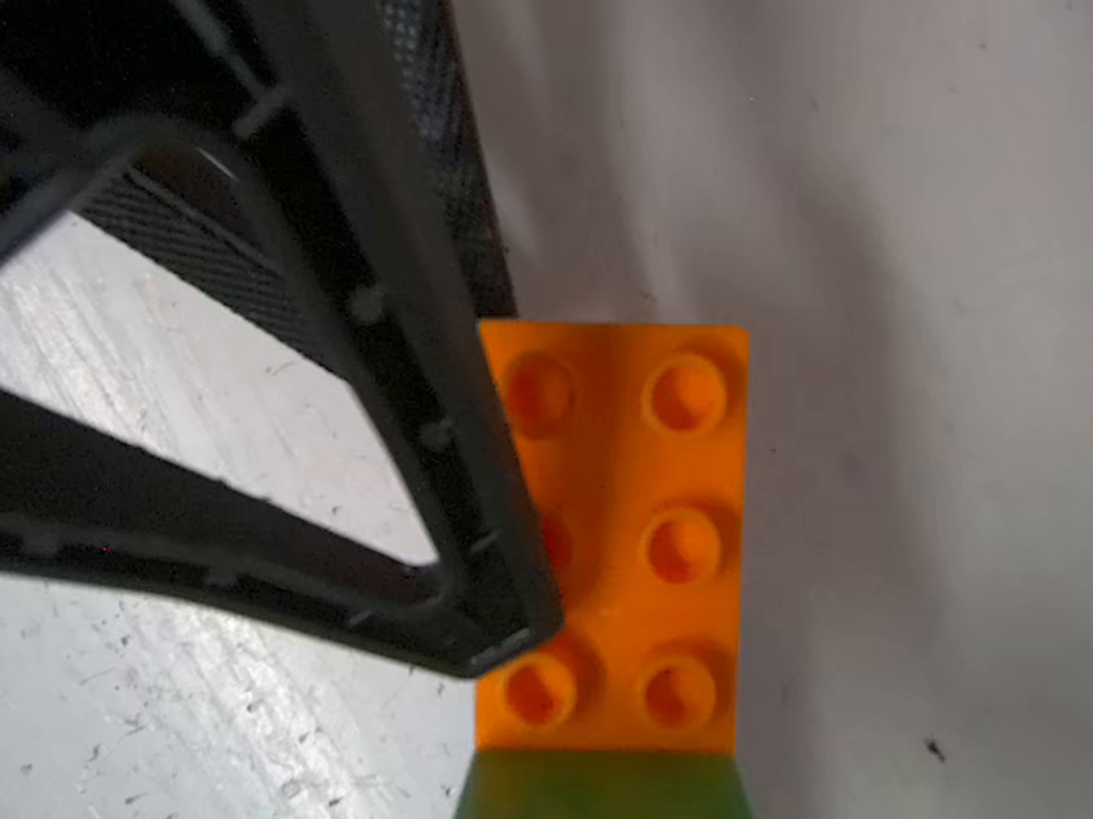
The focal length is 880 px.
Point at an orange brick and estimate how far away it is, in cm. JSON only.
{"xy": [626, 400], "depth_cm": 9.5}
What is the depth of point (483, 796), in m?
0.090
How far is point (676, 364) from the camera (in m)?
0.093
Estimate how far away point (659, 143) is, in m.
0.139
